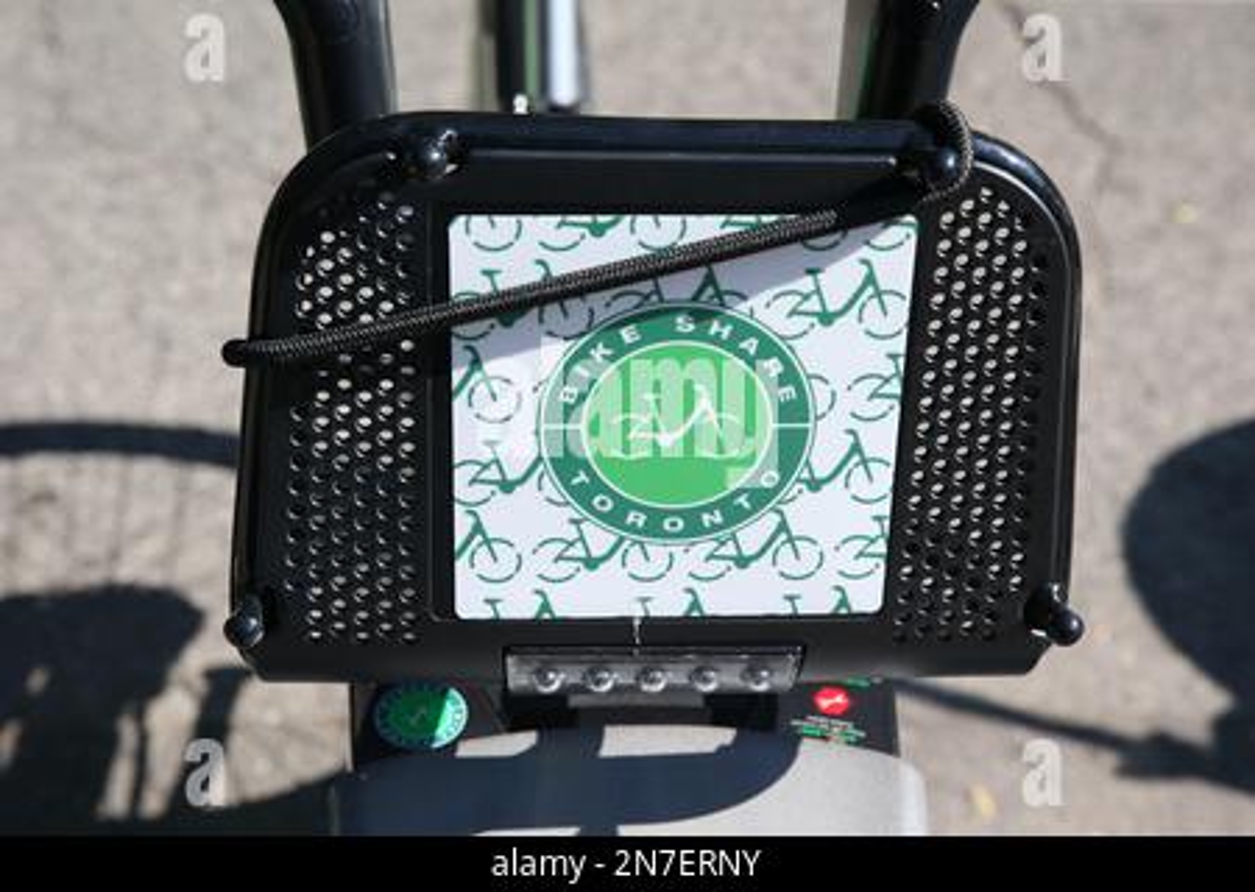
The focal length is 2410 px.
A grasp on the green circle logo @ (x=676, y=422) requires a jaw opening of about 114 millimeters.
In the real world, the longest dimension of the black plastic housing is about 349 millimeters.
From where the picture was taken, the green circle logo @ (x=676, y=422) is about 1010 millimeters away.
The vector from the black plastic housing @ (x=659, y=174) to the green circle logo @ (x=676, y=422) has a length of 107 millimeters.
